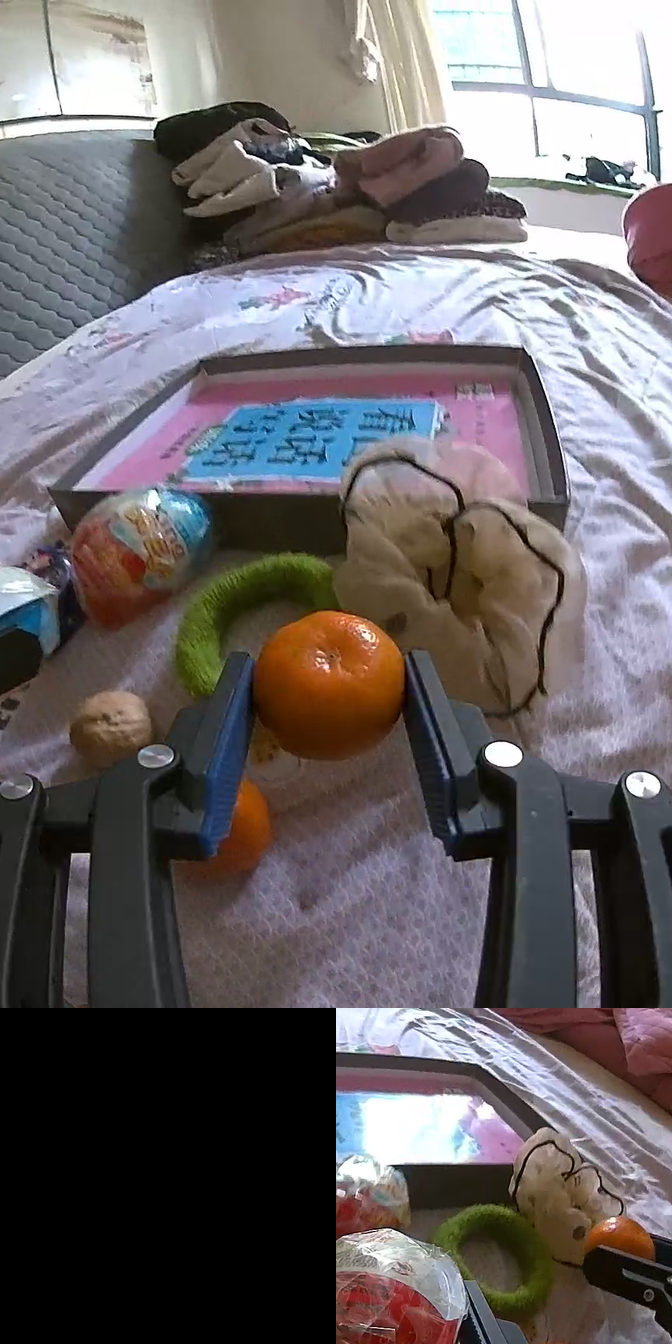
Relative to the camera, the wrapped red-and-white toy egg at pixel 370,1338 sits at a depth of 0.073m.
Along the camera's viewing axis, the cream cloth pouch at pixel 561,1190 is 0.239m out.
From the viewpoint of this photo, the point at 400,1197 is 0.179m away.
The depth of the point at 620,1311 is 0.234m.
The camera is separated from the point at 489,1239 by 0.231m.
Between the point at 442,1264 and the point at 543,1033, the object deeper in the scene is the point at 543,1033.
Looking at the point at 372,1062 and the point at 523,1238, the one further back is the point at 372,1062.
